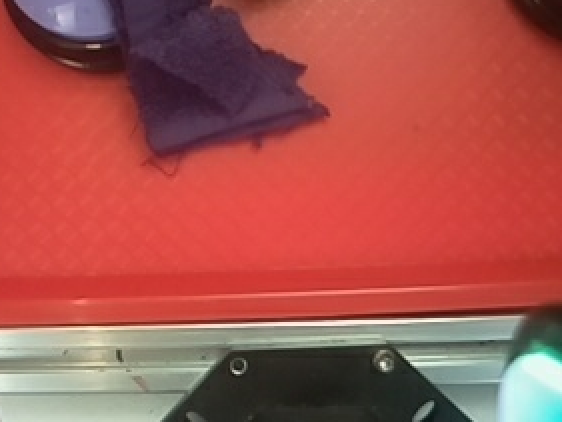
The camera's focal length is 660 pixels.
The real-world distance between the red tray at [491, 169] and the purple cloth at [193, 47] is approximately 5.5 inches.
Measured point to point, pixel [435, 279] and pixel [319, 145] are 3.0 inches apart.
Depth comparison of the purple cloth at [193, 47] and the red tray at [491, 169]: the farther is the red tray.
